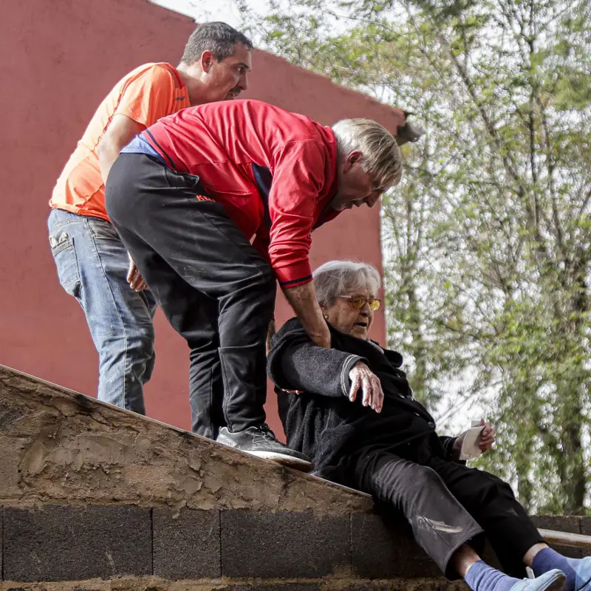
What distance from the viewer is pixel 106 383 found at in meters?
3.38

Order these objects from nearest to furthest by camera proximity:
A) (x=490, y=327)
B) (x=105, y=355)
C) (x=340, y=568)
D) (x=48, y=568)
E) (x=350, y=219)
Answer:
(x=48, y=568), (x=340, y=568), (x=105, y=355), (x=350, y=219), (x=490, y=327)

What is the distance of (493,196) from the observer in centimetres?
877

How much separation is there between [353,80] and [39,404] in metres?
9.36

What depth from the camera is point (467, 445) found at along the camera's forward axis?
10.8 feet

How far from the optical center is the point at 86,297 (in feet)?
11.5

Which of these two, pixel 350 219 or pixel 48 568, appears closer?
pixel 48 568

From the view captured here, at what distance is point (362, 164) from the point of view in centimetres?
311

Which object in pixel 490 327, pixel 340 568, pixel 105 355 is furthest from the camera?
pixel 490 327

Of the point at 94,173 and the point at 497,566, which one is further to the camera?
the point at 94,173

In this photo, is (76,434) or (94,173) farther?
(94,173)

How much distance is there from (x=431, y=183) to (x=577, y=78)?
428 cm

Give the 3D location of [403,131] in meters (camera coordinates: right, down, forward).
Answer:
(0.94, -1.42, 7.62)

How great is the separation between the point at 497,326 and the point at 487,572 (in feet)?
20.8

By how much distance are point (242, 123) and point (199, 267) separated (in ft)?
1.85

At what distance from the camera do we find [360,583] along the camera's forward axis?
280cm

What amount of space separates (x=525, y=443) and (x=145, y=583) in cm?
569

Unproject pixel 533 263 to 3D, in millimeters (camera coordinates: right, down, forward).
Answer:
(2270, -306, 8391)

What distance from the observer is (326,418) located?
3168 millimetres

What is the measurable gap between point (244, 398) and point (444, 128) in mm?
7345

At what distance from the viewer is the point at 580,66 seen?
20.3ft

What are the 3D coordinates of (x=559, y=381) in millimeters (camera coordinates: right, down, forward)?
(2233, 728, 7445)

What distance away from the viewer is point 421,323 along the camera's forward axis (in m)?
9.88
